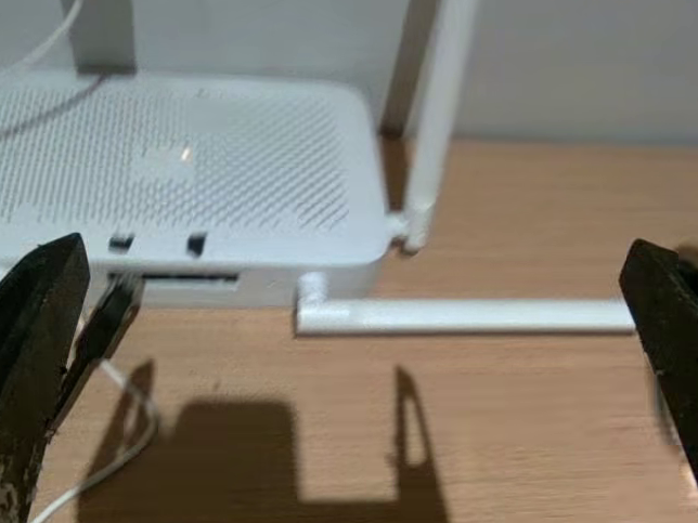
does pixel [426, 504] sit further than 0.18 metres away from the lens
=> yes
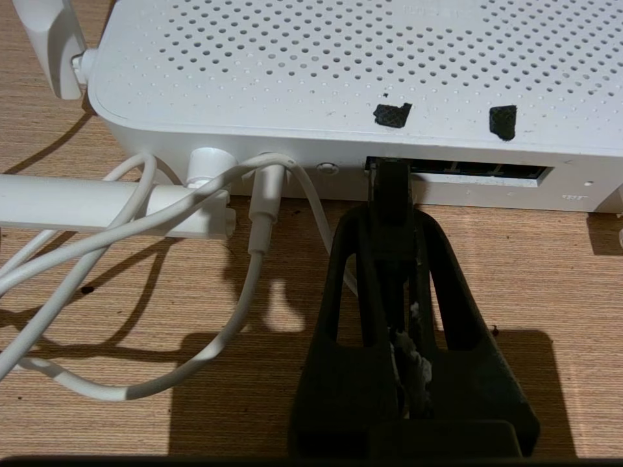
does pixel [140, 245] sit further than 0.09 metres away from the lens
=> yes
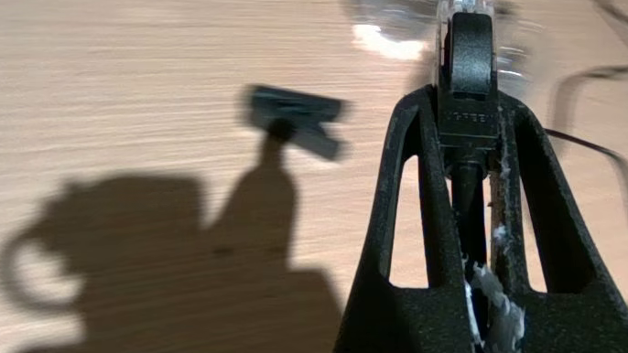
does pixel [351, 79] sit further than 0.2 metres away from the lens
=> yes
